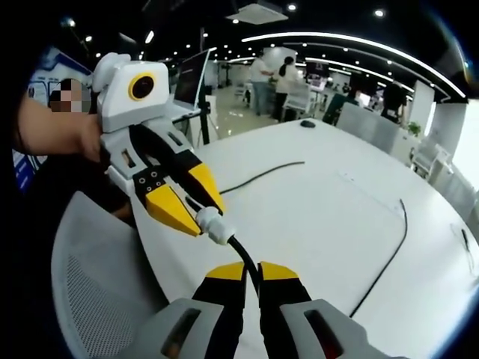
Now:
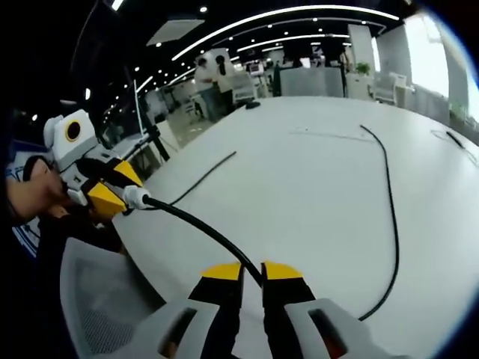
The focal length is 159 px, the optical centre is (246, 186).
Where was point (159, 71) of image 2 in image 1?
[225, 46]
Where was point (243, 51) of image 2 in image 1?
[312, 63]
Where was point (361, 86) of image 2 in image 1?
[406, 145]
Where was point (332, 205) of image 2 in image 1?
[351, 267]
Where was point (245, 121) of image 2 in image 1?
[297, 138]
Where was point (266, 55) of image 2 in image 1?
[330, 74]
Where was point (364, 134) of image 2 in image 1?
[397, 208]
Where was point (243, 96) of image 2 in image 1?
[295, 105]
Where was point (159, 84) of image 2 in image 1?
[219, 57]
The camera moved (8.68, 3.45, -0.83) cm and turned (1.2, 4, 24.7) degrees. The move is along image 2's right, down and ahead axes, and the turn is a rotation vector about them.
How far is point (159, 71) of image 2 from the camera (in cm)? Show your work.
Same point in image 1: (225, 46)
Lens distortion: too large to triangulate
Depth by eye ≈ 377.7 cm
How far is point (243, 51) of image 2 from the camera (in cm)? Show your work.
Same point in image 1: (312, 63)
Lens distortion: too large to triangulate
Depth by eye ≈ 265.5 cm
